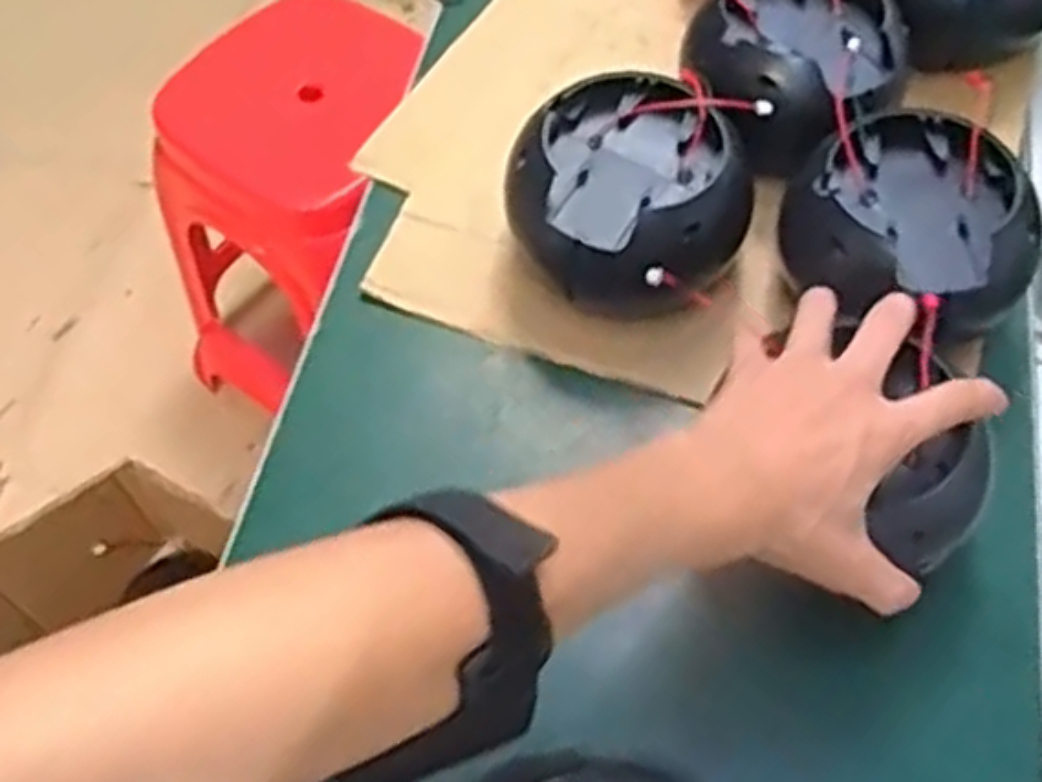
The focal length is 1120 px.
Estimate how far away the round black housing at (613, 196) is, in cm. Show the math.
Opposite edges: (503, 189), (754, 189)
True size ≈ 13.8 cm
Size in pixels = 754 - 503 = 251 px
Depth = focal length × true size / size in pixels = 1120 × 13.8 / 251 = 61.6 cm
